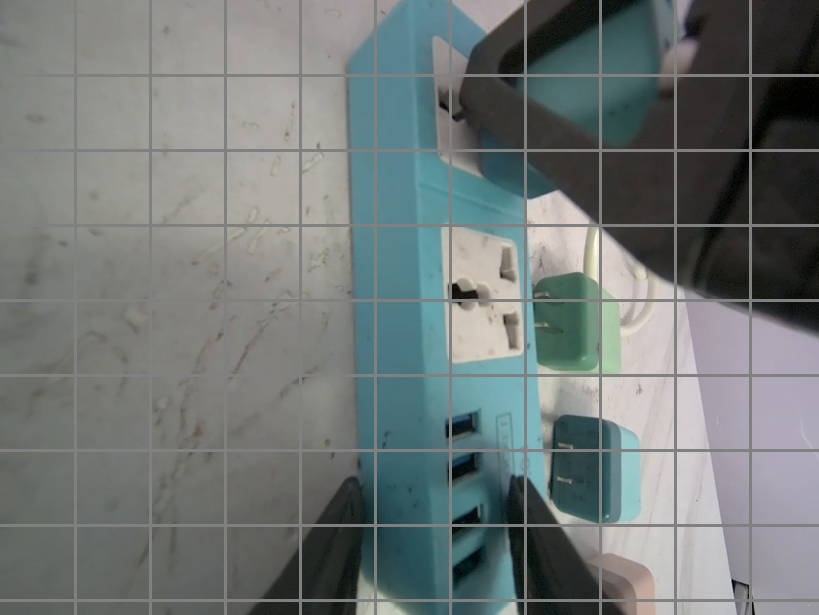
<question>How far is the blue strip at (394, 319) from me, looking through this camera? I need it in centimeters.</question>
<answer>Around 9.2 cm.</answer>
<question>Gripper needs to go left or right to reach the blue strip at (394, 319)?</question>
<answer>Pretty sure it's left.</answer>
